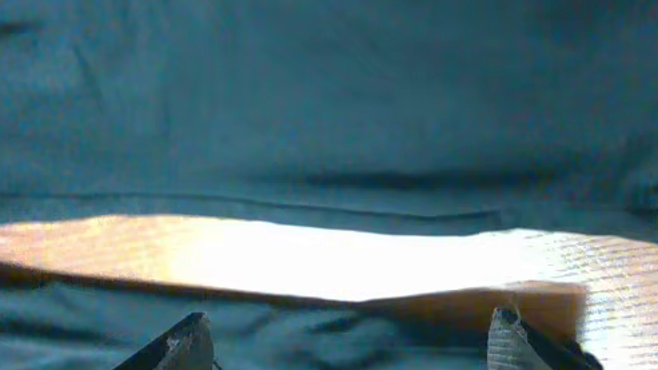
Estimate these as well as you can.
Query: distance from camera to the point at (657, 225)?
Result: about 16.1cm
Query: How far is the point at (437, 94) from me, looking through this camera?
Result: about 16.6cm
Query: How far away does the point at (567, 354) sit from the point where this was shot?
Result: about 7.0cm
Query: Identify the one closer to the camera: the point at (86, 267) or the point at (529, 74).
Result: the point at (529, 74)
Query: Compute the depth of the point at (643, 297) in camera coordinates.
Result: about 17.4cm
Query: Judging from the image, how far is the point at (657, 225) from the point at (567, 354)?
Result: about 12.7cm
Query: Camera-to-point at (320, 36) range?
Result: about 17.0cm
